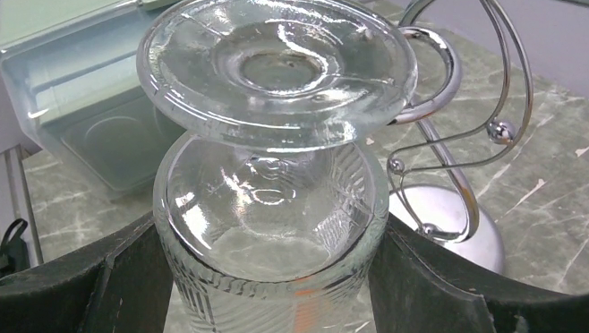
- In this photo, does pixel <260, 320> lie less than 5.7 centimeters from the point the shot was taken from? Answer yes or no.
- no
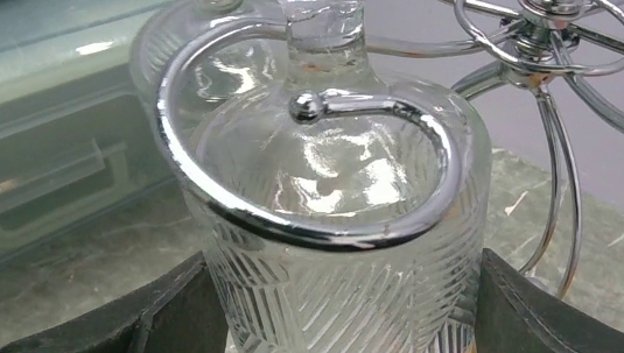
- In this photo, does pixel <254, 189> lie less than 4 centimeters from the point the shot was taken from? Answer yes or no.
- no
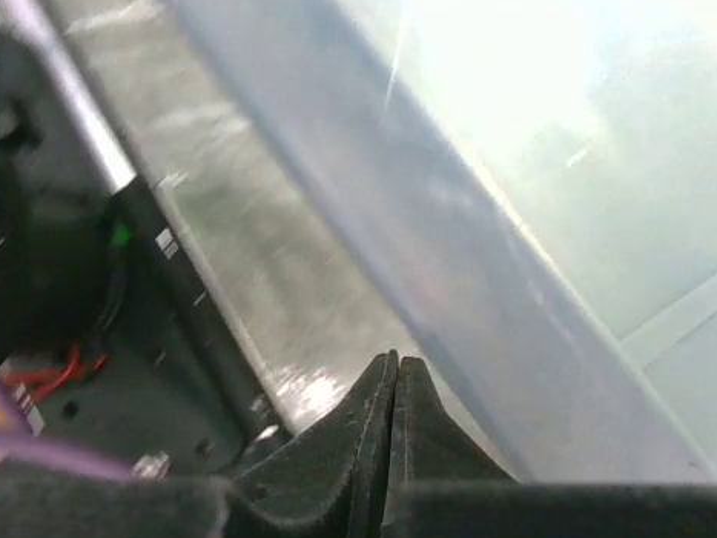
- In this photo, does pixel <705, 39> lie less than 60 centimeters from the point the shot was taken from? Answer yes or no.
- yes
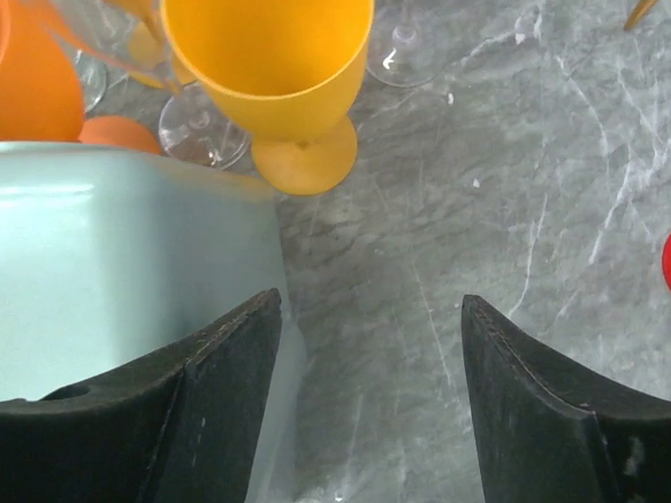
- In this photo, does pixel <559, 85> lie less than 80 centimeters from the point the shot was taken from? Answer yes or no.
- yes
